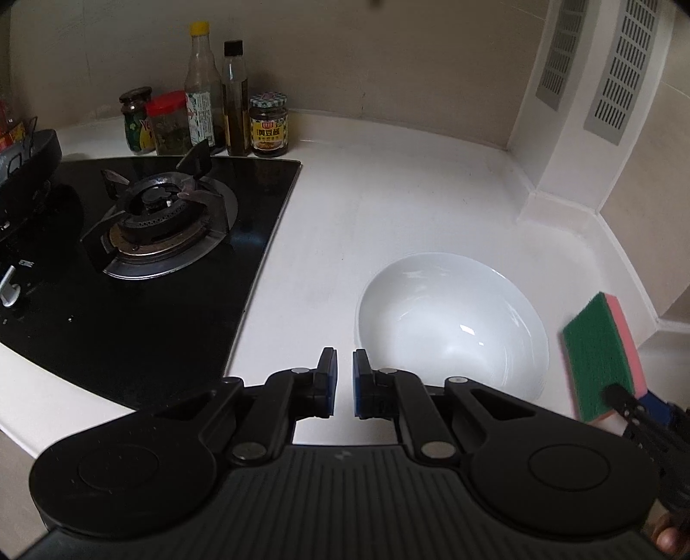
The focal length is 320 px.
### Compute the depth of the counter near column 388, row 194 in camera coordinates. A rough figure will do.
45cm

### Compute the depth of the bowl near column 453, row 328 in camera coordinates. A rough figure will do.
29cm

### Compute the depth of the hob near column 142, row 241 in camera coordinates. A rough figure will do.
32cm

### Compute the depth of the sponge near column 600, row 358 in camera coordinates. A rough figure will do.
22cm

